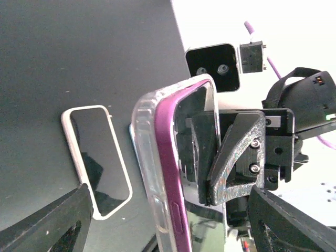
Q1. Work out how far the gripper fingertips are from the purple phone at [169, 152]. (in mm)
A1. ~33 mm

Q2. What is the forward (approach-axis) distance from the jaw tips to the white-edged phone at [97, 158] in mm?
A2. ~163 mm

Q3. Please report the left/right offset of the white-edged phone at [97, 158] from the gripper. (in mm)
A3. left: 100 mm

